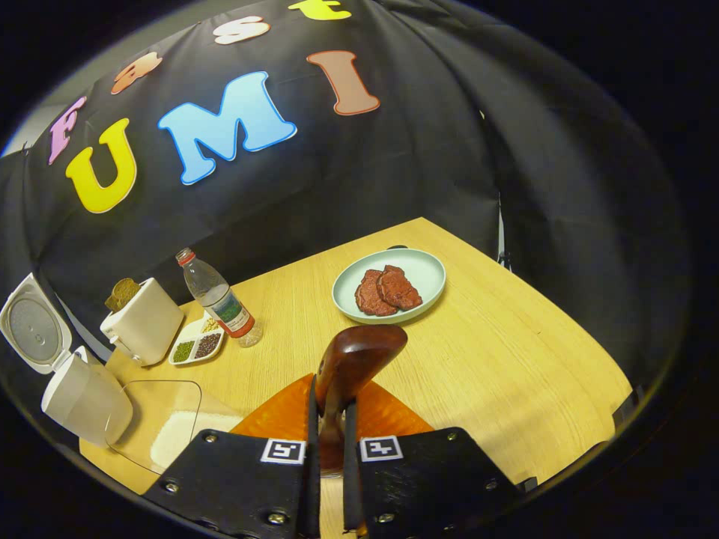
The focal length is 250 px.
- Estimate the camera's range to the dark wooden spoon seen at (361, 350). Answer in a sentence.
- The dark wooden spoon seen at (361, 350) sits about 7.9 centimetres away.
- The point at (260, 183) is how far from the camera? Answer in a sentence.
- It's about 58.7 centimetres away.
- distance the white toaster seen at (144, 329) and the wooden table seen at (506, 359)
Answer in a sentence.
- They're about 69.0 centimetres apart.
- which one is more distant the wooden table seen at (506, 359) or the point at (380, 228)
Answer in a sentence.
- The farther one is the point at (380, 228).
- What is the depth value of the point at (311, 270)? Tell me briefly.
- About 59.7 centimetres.
- The white toaster seen at (144, 329) is how far from the camera? Answer in a sentence.
- The depth is 36.8 centimetres.
